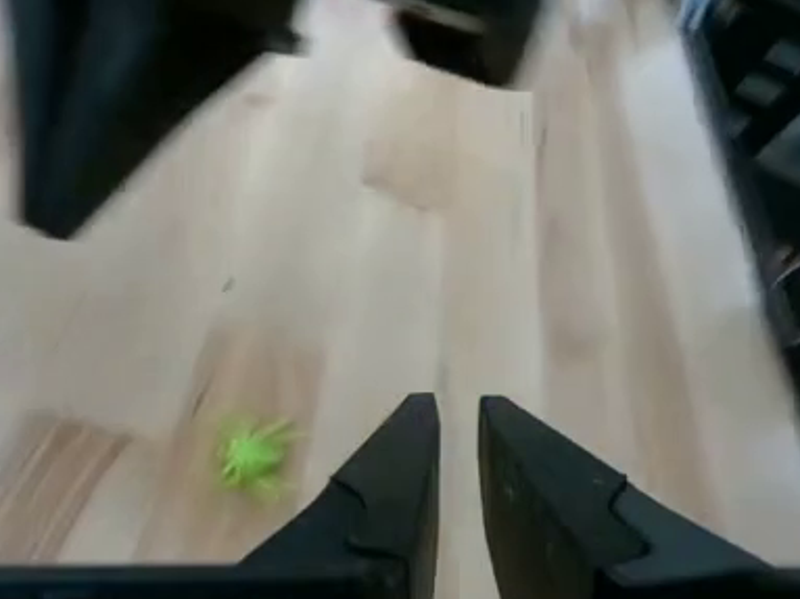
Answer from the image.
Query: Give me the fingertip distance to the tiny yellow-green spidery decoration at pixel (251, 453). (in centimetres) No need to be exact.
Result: 12 cm.
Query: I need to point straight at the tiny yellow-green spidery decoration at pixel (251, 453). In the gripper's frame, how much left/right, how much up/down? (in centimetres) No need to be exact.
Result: 6 cm to the left; 6 cm down.
